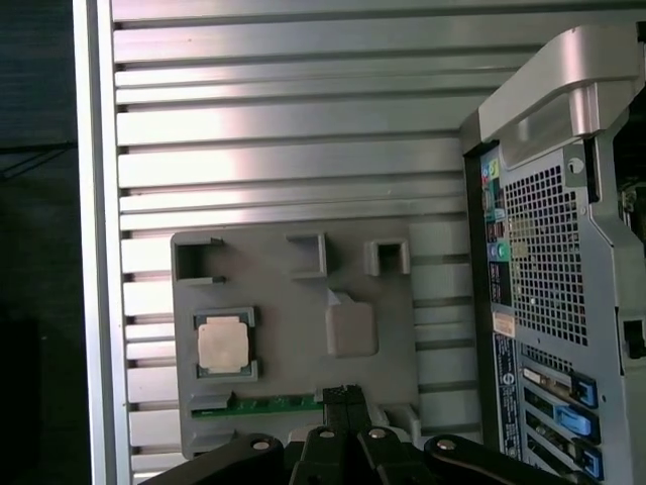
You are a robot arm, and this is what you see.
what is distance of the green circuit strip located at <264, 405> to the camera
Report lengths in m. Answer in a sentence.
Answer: The camera sees the green circuit strip located at <264, 405> at a depth of 0.348 meters.
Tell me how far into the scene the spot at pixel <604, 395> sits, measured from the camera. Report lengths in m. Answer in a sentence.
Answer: From where the picture was taken, the spot at pixel <604, 395> is about 0.221 meters away.
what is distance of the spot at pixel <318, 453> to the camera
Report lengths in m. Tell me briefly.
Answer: The depth at the spot at pixel <318, 453> is 0.099 meters.
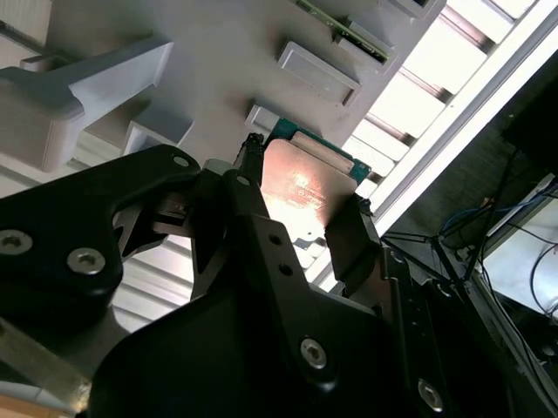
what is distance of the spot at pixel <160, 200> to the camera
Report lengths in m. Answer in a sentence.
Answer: The camera sees the spot at pixel <160, 200> at a depth of 0.100 meters.
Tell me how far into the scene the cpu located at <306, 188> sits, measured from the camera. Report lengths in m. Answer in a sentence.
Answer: From where the picture was taken, the cpu located at <306, 188> is about 0.146 meters away.
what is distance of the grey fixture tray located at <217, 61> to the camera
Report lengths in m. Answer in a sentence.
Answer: The depth at the grey fixture tray located at <217, 61> is 0.237 meters.
